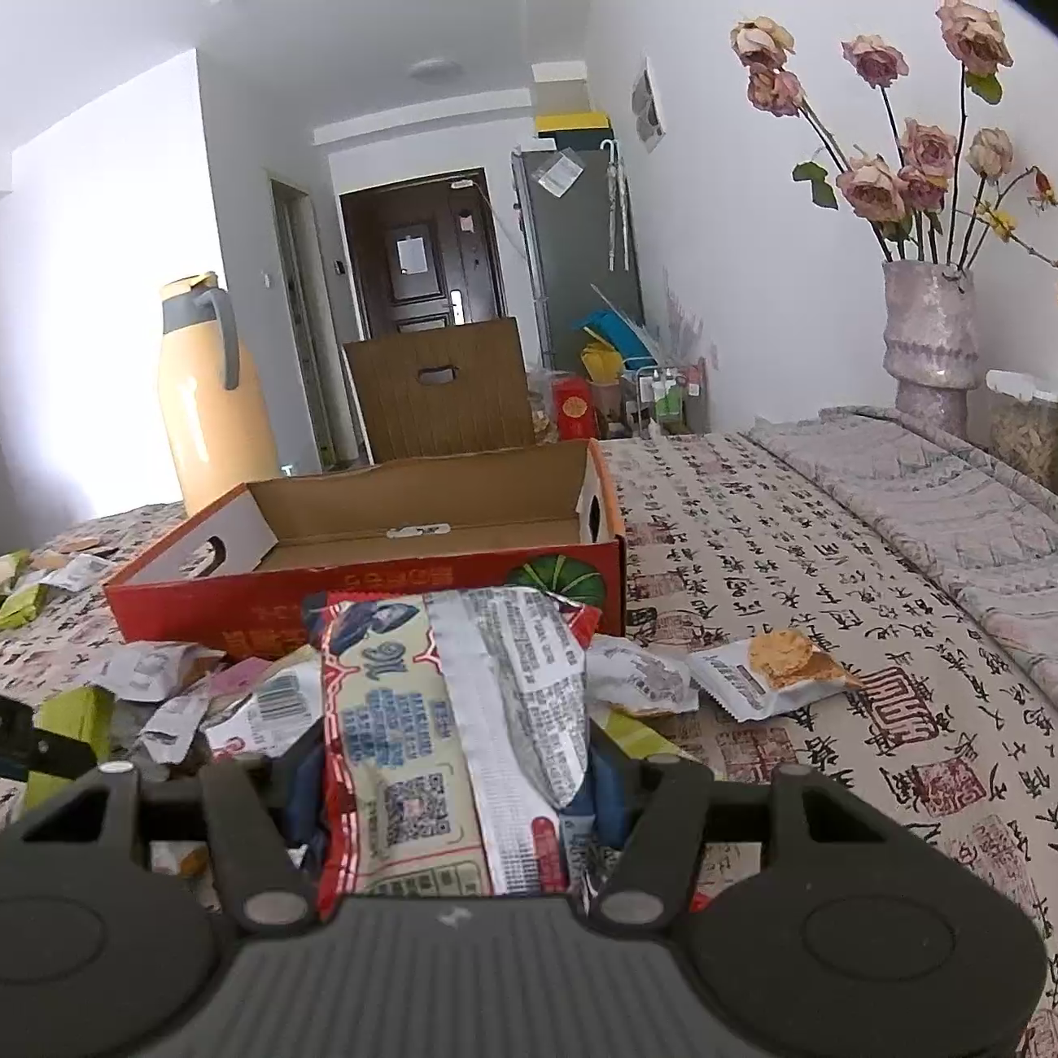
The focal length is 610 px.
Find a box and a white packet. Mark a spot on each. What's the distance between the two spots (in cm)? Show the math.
Box: at (443, 391), depth: about 129.4 cm
White packet: at (642, 681), depth: about 25.0 cm
Offset in the image plane: about 48.7 cm
Depth offset = 129.4 - 25.0 = 104.4 cm
Straight-line distance = sqrt(offset in the image plane^2 + depth offset^2) = sqrt(48.7^2 + 104.4^2) = 115.2 cm
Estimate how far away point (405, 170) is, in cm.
401.6
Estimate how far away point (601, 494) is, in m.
0.394
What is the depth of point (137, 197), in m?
2.300
